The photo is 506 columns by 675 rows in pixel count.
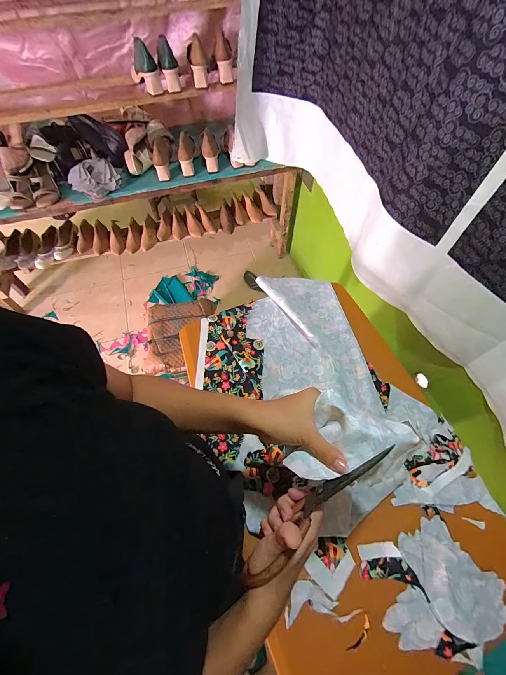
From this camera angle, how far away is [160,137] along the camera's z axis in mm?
1168

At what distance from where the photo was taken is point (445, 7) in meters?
0.517

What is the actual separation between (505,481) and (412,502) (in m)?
0.376

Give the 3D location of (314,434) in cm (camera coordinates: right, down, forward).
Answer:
(6.6, 10.3, 30.5)

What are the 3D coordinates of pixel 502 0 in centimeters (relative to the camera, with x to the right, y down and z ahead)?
(36.9, -49.7, 42.2)

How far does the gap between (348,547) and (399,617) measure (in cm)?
11.3

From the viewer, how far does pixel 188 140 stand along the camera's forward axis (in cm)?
113.2

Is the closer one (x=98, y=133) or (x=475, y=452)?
(x=475, y=452)

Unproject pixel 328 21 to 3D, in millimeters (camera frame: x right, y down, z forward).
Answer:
(247, -1032, 931)

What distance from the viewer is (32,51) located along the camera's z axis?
1.074 m

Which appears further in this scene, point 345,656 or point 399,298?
point 399,298

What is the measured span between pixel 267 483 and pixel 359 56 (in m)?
1.127

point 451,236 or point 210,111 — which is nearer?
point 451,236

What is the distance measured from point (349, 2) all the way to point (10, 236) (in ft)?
5.826

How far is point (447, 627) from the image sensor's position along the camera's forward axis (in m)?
0.447

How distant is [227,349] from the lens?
26.99 inches

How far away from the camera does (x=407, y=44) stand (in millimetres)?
630

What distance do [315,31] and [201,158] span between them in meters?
0.564

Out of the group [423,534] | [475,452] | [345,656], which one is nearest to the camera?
[345,656]

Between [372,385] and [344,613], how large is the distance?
39.5 centimetres

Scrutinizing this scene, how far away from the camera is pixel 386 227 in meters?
0.766

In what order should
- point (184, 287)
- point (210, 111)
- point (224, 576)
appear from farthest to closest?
point (184, 287)
point (210, 111)
point (224, 576)

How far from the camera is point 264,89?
3.516ft
